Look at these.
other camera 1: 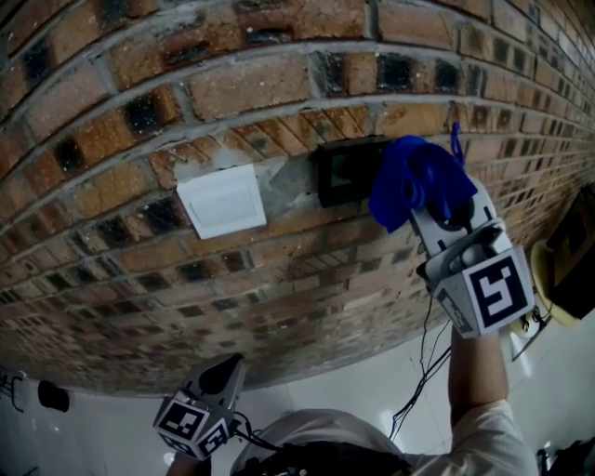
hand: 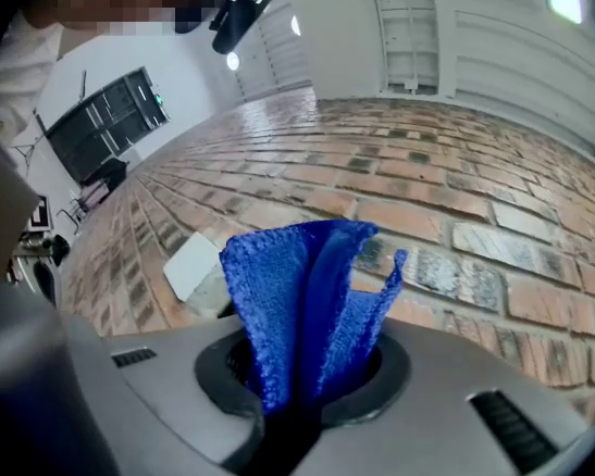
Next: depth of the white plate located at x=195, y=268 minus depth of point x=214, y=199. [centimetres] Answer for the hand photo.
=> Approx. -12.9cm.
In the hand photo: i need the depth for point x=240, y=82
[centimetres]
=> Approx. 312.8cm.
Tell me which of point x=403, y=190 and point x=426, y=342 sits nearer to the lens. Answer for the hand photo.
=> Point x=426, y=342.
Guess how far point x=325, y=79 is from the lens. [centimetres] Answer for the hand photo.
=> Approx. 71.1cm.
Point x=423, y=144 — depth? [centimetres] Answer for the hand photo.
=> Approx. 26.7cm.
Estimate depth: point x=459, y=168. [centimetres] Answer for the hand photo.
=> Approx. 19.8cm.
